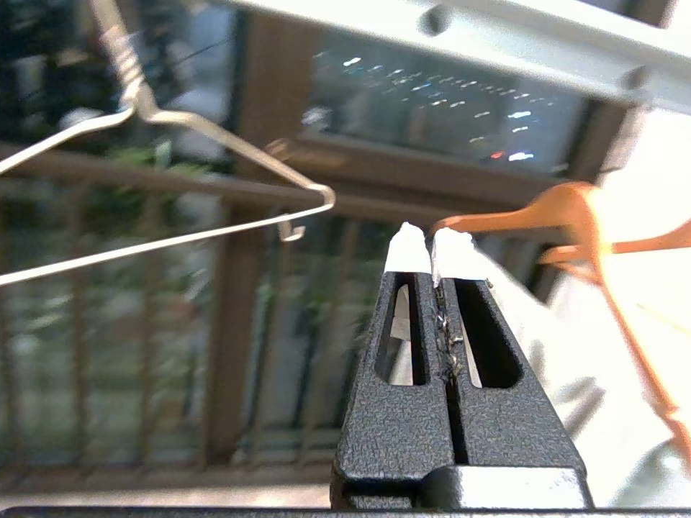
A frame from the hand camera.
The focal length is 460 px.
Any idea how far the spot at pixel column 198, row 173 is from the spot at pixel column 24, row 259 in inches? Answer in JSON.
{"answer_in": 14.6}
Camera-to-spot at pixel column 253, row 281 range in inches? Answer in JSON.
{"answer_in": 39.0}
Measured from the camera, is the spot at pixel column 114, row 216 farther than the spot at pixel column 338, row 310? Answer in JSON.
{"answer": false}
